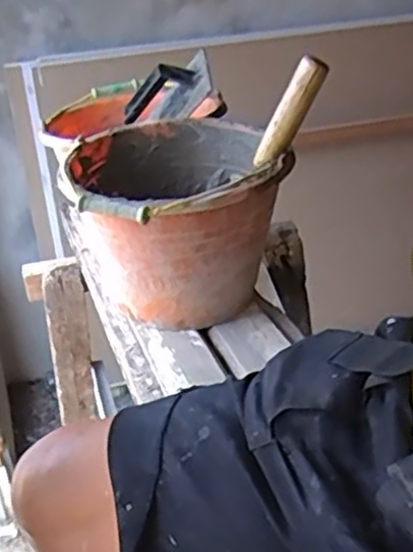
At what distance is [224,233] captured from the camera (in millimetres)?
797

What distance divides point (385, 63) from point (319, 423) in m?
2.260

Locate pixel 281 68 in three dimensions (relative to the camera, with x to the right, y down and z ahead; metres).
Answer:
(0.248, -0.686, 2.475)

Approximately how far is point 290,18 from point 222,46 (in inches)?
9.58

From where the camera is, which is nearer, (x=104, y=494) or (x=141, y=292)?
(x=104, y=494)

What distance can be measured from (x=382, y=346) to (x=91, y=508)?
0.283 m

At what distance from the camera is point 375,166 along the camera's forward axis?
2534 mm

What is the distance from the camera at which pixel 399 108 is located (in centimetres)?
254.5

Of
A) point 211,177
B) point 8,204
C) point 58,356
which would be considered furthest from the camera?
point 8,204

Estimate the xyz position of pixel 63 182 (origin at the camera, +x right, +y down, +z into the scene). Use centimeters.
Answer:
(-15.9, -10.1, 78.0)

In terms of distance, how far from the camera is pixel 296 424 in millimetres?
478

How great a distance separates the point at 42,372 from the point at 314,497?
7.870 feet

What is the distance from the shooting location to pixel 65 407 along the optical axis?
4.243 feet

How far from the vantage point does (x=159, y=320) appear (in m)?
0.862

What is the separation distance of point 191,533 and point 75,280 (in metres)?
0.727

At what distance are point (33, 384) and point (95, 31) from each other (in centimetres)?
130.4

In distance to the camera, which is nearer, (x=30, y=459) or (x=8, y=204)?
(x=30, y=459)

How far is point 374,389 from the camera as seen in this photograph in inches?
17.89

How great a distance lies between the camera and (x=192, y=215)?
0.761 meters

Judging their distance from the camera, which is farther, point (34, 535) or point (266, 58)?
point (266, 58)

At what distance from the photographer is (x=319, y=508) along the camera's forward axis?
426 mm

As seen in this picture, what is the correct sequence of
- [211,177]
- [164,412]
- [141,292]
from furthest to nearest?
[211,177]
[141,292]
[164,412]

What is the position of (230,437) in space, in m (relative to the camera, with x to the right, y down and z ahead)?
(0.018, 0.121, 0.508)
